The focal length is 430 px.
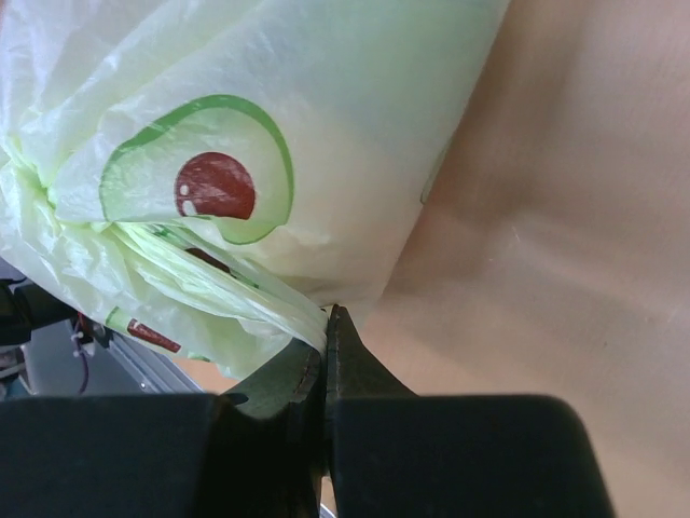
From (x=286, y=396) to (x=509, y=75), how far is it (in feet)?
0.557

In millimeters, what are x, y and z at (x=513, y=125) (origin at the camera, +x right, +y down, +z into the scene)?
(74, -60, 187)

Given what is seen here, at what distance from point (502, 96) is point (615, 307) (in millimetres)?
105

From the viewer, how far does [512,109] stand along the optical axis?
0.186 m

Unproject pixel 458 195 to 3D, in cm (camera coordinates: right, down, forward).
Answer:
(5.6, -3.3, 21.2)

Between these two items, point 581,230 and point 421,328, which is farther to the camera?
point 421,328

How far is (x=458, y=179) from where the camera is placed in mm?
209

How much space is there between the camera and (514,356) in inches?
8.70

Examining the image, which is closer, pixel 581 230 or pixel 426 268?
pixel 581 230

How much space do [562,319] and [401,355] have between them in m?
0.097

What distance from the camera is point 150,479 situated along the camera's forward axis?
3.0cm

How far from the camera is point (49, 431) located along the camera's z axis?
0.106 ft

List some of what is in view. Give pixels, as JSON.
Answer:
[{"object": "bag", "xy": [325, 120]}]

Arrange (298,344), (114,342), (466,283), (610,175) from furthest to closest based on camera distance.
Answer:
(114,342) > (466,283) > (610,175) > (298,344)

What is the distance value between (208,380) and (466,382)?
10.63 inches

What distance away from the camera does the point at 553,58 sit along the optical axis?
0.561ft

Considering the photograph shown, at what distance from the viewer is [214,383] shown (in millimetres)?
409

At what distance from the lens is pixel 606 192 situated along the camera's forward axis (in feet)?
0.575
